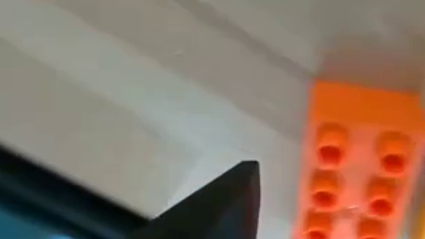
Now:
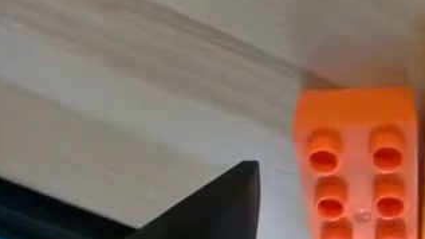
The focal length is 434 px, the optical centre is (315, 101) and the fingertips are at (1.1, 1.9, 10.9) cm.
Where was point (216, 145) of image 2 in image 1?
[190, 120]
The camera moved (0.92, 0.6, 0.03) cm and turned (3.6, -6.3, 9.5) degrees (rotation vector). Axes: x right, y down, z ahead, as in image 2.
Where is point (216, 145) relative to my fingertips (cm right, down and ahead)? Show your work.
Same point in image 1: (190, 120)
Lens distortion: small
With the camera's turn undone = (190, 120) rotated by (-3.6, 6.3, -9.5) degrees = (246, 163)
Disparity in x = 246 - 216 = 30 px
Pixels from centre = 246 - 315 = -69 px
Depth = (focal length * move right - pixels from centre * move ahead) / disparity = (434 * 0.92 - (-69) * 0.03) / 30 = (399.28 - (-2.07)) / 30 = 401.35 / 30 = 13.4 cm
Right of the camera = (x - centre x) * depth / focal length = (216 - 315) * 13.4 / 434 = -3.1 cm
Down from the camera = (y - centre y) * depth / focal length = (145 - 101) * 13.4 / 434 = 1.4 cm
Offset = (right, down, depth) - fingertips = (-3.1, 1.4, 13.4) - (1.1, 1.9, 10.9) = (-4.2, -0.5, 2.5) cm
Between the fingers? no
